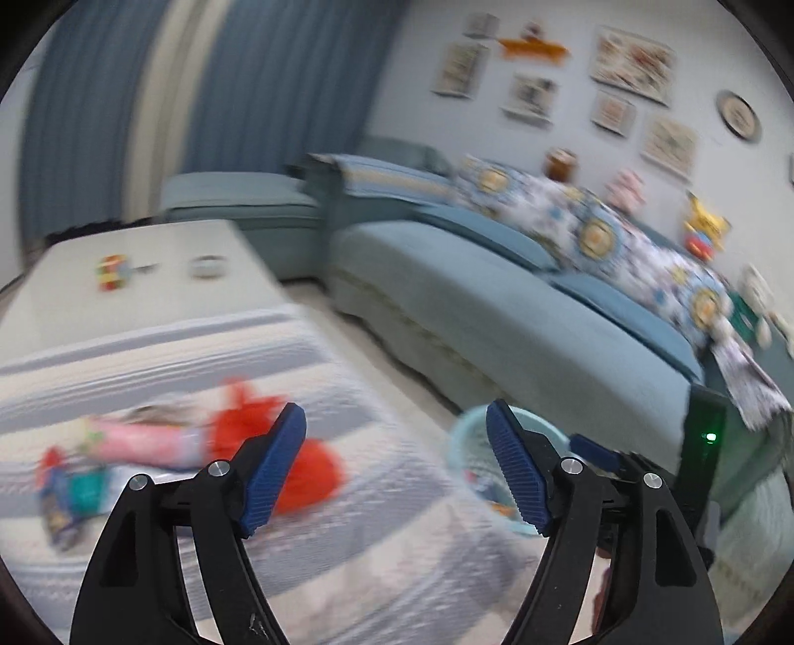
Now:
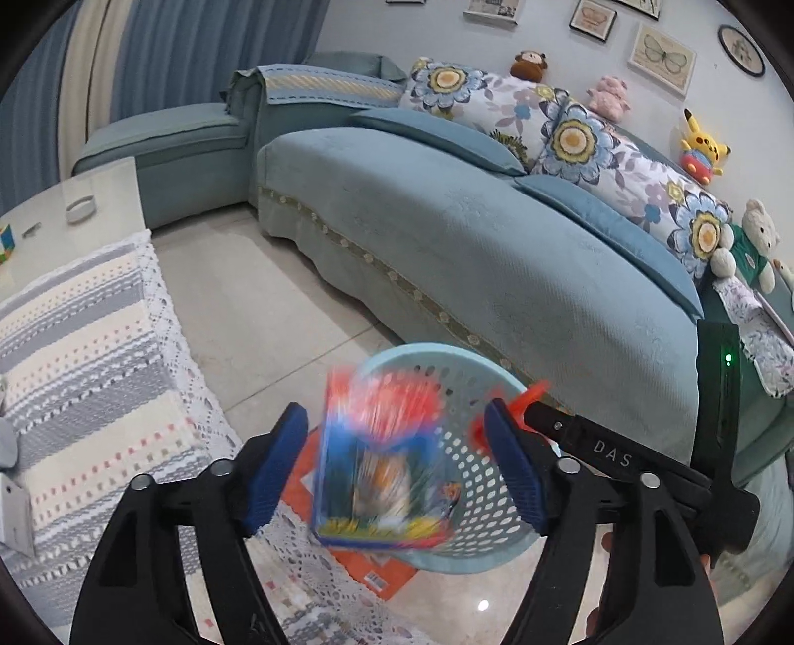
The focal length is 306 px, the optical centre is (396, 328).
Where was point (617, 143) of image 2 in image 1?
[631, 236]
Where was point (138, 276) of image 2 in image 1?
[312, 344]
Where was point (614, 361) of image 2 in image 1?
[622, 418]
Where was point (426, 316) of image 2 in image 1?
[482, 390]
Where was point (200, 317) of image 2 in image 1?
hidden
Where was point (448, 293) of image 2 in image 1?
[501, 372]
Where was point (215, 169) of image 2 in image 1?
[292, 244]
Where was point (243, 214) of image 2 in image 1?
[311, 288]
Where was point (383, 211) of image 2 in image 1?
[453, 306]
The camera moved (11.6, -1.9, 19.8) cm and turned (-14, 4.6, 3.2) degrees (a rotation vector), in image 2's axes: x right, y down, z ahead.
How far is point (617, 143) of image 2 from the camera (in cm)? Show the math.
Same point in image 1: (631, 236)
Lens distortion: too large to triangulate
Depth by eye: about 68.1 cm
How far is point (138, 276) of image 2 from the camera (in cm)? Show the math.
Same point in image 1: (312, 344)
Lens distortion: too large to triangulate
Depth by eye: about 24.3 cm
